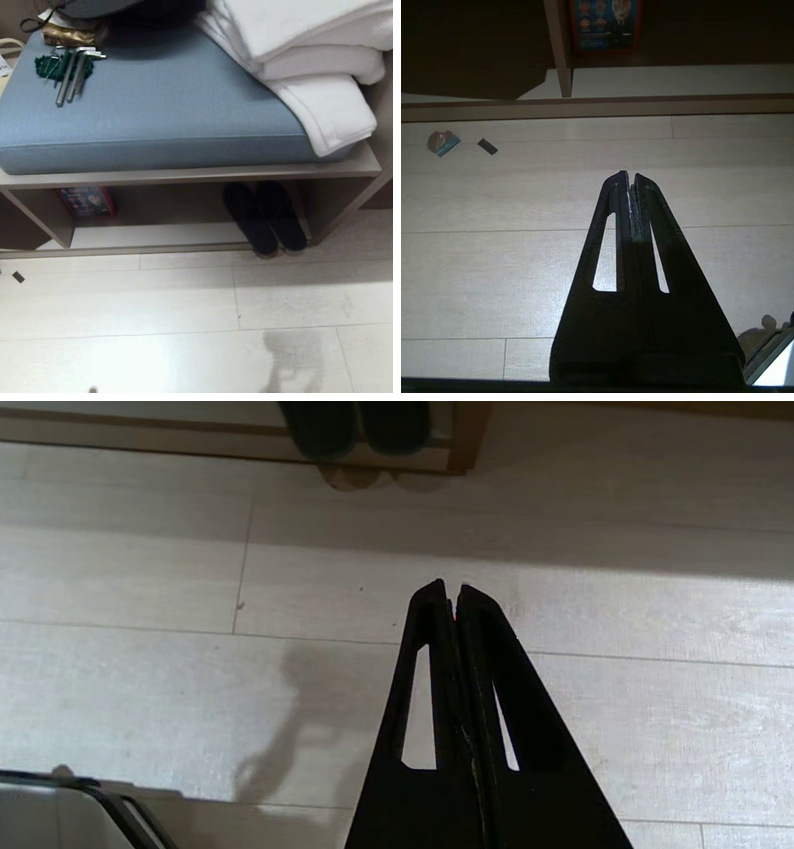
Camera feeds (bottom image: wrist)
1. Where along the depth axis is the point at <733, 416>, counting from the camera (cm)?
82.8 centimetres
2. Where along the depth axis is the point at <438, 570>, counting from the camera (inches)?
28.4 inches
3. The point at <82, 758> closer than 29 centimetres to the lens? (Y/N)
N
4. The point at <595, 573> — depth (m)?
0.741 metres
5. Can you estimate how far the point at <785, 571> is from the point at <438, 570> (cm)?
49.7 centimetres
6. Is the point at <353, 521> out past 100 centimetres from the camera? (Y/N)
N
